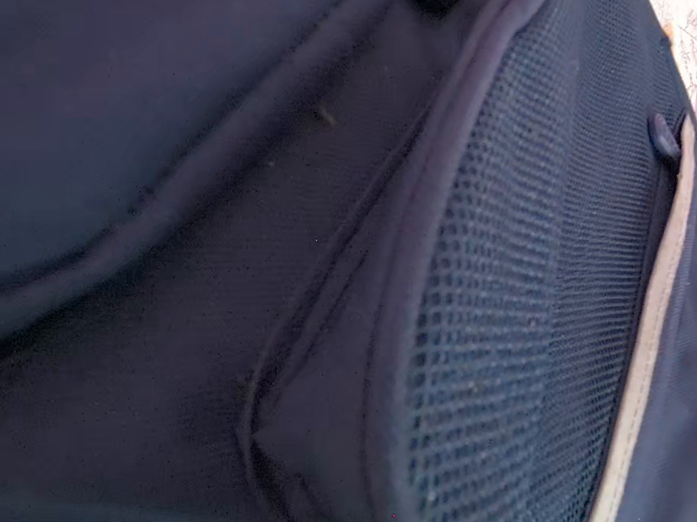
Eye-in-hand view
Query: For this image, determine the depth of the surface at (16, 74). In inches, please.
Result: About 3.5 inches from the camera.
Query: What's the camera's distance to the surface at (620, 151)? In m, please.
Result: 0.152 metres, roughly.
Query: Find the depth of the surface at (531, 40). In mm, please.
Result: About 91 millimetres from the camera.
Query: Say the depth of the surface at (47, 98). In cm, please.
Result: Close to 8.9 centimetres.
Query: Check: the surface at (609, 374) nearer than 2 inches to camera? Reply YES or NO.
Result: NO
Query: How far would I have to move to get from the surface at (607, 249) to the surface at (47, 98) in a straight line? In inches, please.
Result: It comes to 4.9 inches.
